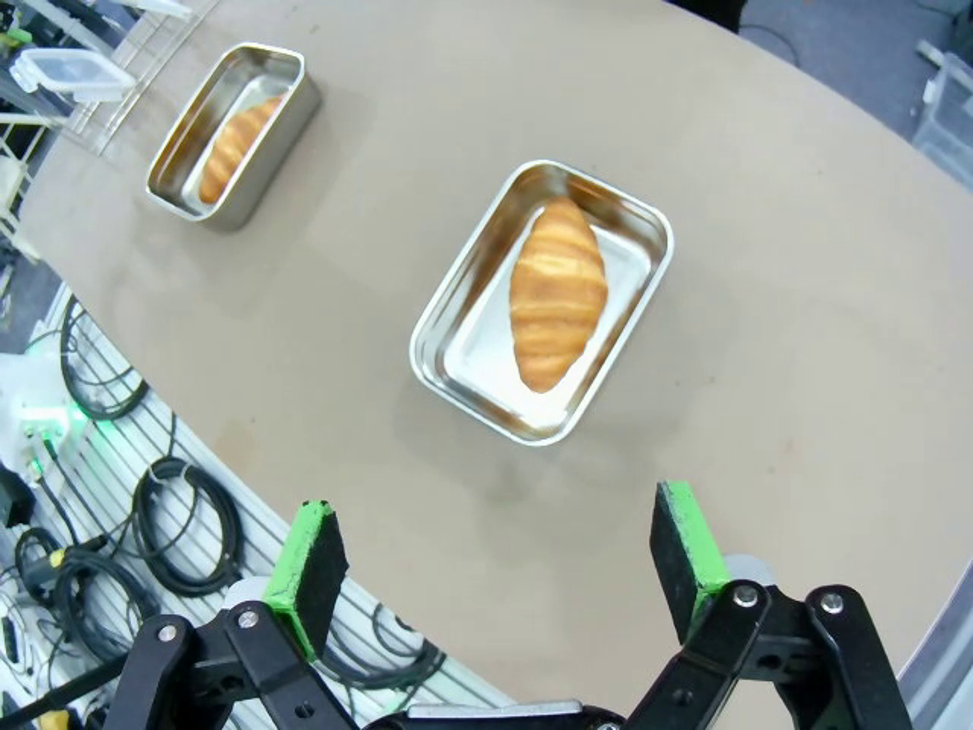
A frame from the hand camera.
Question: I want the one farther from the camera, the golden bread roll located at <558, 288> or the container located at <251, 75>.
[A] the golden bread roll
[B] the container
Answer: [B]

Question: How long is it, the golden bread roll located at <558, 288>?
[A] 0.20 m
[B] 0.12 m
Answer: [B]

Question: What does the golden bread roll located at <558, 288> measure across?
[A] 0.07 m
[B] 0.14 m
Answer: [A]

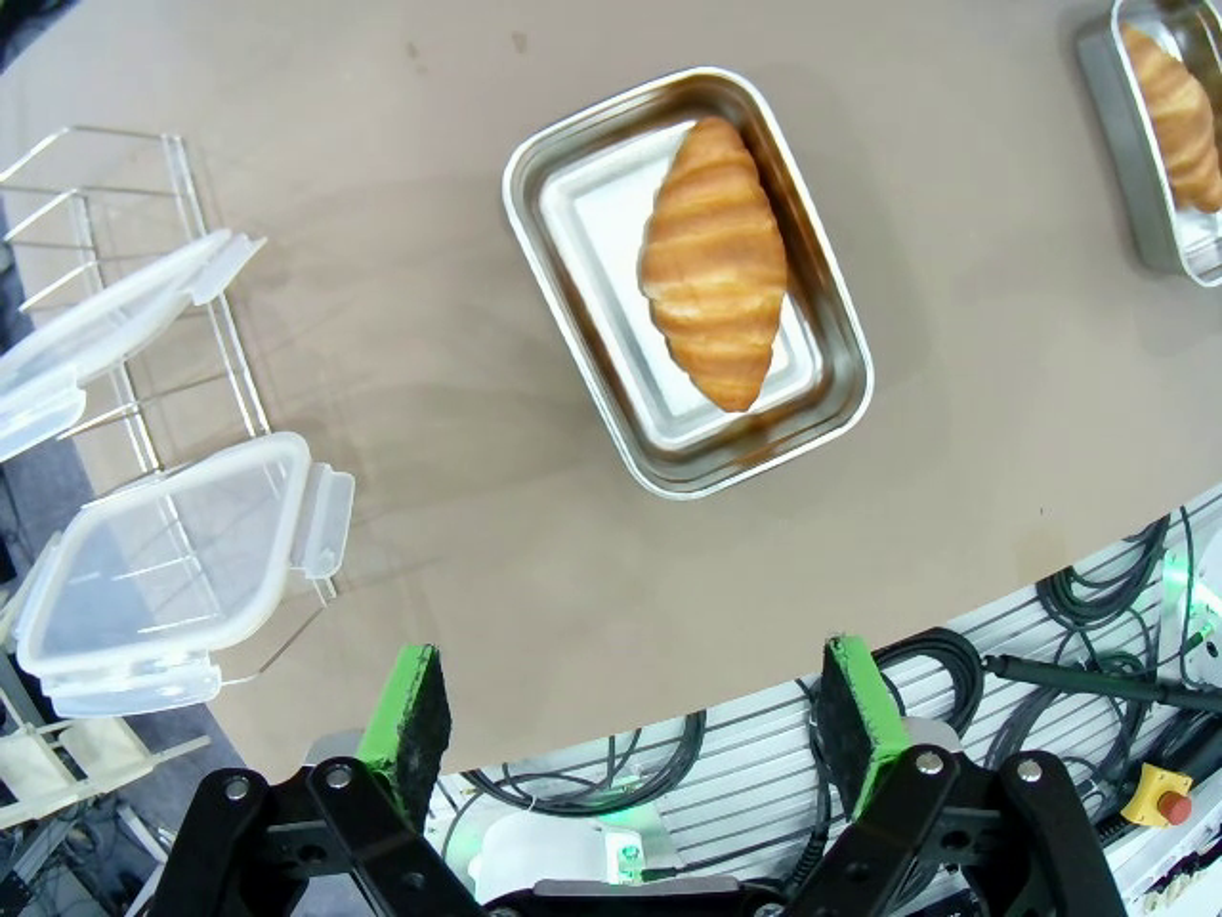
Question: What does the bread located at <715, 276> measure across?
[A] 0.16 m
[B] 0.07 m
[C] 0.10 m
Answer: [B]

